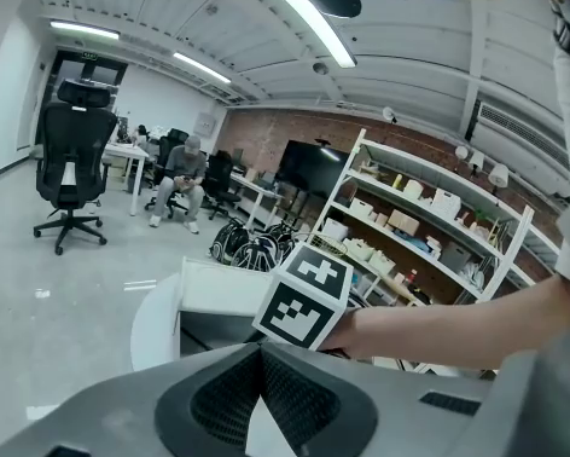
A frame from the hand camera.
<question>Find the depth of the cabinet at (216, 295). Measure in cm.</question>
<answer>28.7 cm</answer>
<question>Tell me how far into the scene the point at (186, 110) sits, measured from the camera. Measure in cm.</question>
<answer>389.3 cm</answer>
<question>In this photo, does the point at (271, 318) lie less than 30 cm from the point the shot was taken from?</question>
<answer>yes</answer>
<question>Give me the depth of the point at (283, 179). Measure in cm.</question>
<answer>284.9 cm</answer>
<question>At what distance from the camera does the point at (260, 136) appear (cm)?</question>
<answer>385.6 cm</answer>
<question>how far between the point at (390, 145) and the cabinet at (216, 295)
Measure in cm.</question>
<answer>295.7 cm</answer>
